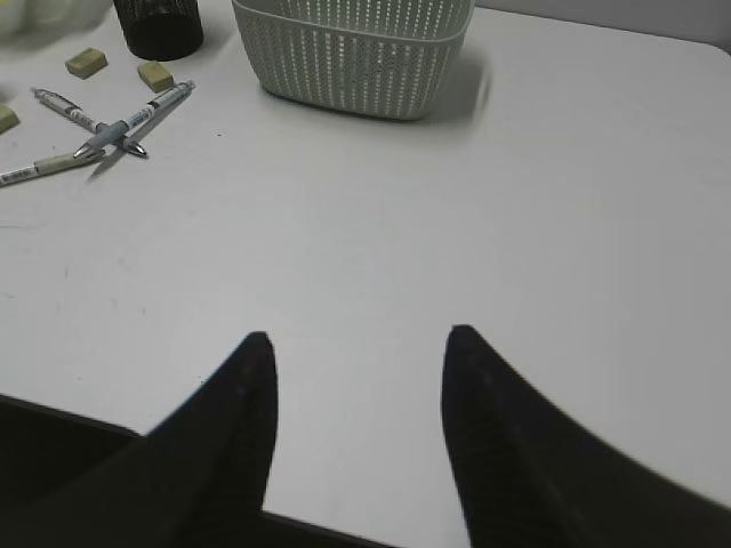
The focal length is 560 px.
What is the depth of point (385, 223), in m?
0.45
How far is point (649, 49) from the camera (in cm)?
62.0
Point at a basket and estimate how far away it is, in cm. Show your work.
Position in the image: (355, 58)
Endpoints: (249, 60), (455, 60)
Size in pixels = 455 - 249 = 206 px
Real size ≈ 18.7 cm
Distance = focal length * real size / size in pixels = 560 * 18.7 / 206 = 50.8 cm
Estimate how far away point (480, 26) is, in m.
0.64
